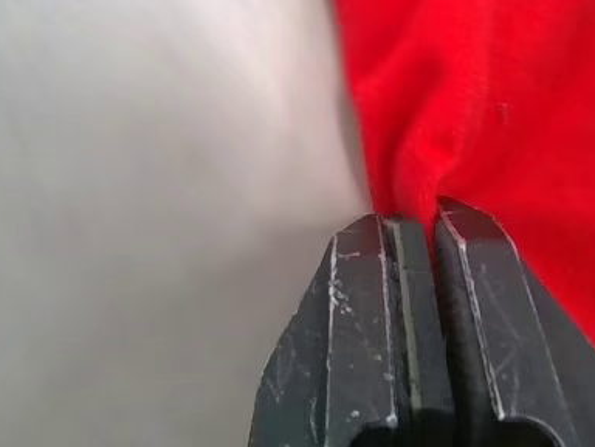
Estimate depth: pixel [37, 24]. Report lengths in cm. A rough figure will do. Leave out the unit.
9
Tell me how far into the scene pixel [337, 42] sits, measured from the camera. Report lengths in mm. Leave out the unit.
103
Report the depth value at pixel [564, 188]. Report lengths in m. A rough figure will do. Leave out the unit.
0.11
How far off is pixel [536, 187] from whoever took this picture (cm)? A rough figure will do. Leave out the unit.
10
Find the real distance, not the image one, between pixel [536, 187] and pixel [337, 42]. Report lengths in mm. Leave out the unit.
43
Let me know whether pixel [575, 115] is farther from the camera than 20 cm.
Nope
